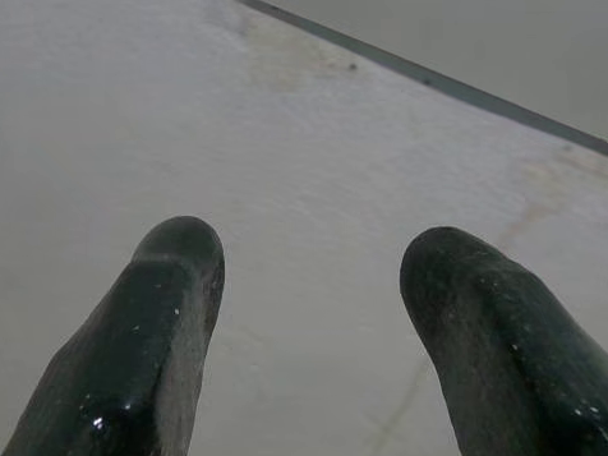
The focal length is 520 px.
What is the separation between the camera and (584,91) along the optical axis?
1.220 ft

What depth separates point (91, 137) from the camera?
1.347 ft

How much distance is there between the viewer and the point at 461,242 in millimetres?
95

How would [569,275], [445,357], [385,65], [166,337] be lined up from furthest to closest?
[569,275], [385,65], [445,357], [166,337]

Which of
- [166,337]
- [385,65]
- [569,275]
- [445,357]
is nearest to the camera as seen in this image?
[166,337]

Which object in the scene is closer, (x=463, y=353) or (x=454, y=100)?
(x=463, y=353)

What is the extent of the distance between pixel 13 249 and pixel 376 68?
0.366 m

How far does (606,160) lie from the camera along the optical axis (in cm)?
40.1

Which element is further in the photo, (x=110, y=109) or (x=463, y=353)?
(x=110, y=109)

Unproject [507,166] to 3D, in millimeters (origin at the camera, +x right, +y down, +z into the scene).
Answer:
(157, -48, 406)

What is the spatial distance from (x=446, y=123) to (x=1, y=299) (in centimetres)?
45.0

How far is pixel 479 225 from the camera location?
1.423 feet

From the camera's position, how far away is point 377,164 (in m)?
0.409

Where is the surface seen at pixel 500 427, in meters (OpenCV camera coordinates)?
(0.025, 0.026, 0.069)

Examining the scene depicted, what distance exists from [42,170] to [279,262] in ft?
0.713

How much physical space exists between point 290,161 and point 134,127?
12.7cm

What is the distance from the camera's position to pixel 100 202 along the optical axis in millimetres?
442

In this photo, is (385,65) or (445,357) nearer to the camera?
(445,357)

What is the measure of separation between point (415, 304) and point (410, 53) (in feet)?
0.984

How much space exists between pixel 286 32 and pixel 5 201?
0.291 metres

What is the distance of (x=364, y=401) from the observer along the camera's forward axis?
53.5cm

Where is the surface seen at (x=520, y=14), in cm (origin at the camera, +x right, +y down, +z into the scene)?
(14.4, -14.2, 34.6)

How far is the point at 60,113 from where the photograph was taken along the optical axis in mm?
402
